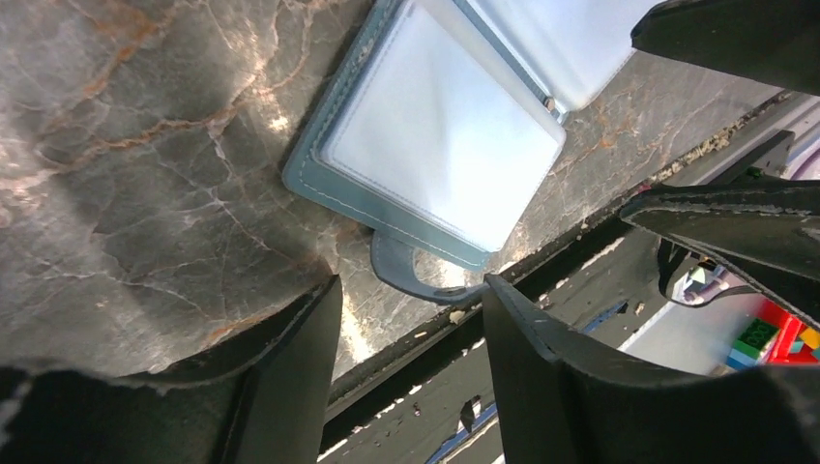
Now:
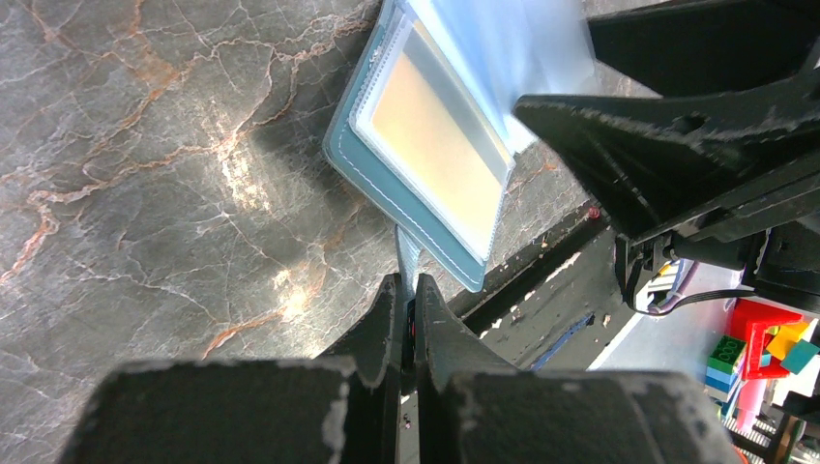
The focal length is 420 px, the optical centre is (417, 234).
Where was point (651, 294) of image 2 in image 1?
[689, 281]
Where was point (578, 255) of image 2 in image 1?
[621, 241]
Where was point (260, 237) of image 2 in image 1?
[261, 227]
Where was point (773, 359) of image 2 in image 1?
[804, 346]
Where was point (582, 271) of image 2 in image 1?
[622, 257]
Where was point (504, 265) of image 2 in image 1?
[538, 250]
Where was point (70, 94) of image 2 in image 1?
[9, 52]
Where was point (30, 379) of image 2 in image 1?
out of view
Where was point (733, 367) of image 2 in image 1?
[760, 352]
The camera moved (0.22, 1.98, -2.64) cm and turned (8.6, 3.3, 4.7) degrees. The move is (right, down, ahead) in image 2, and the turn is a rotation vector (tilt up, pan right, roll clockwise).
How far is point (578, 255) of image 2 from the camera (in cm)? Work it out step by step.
Match in image 1: (621, 241)
Lens distortion: small
Corrected for the turn = (621, 241) rotated by (-8.6, -3.3, -4.7) degrees = (596, 288)
Disparity in y = 288 - 255 = 33 px
Pixels from centre = 288 - 234 = 54 px
Depth = (focal length × move down - pixels from centre × move ahead) / disparity = (420 × 1.98 - 54 × (-2.64)) / 33 = (831.6 - (-142.56)) / 33 = 974.16 / 33 = 29.5 cm
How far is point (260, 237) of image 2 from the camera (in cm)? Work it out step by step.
Match in image 1: (261, 227)
Lens distortion: small
Corrected for the turn = (261, 227) rotated by (-8.6, -3.3, -4.7) degrees = (233, 305)
Disparity in y = 305 - 237 = 68 px
Pixels from centre = 305 - 234 = 71 px
Depth = (focal length × move down - pixels from centre × move ahead) / disparity = (420 × 1.98 - 71 × (-2.64)) / 68 = (831.6 - (-187.44)) / 68 = 1019.04 / 68 = 15.0 cm
